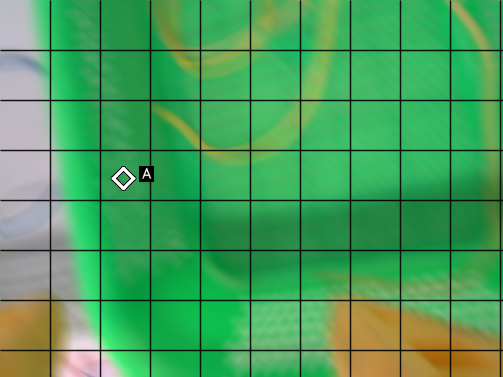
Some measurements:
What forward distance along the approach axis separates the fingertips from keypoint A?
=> 14.3 centimetres
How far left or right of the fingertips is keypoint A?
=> left: 4.2 centimetres
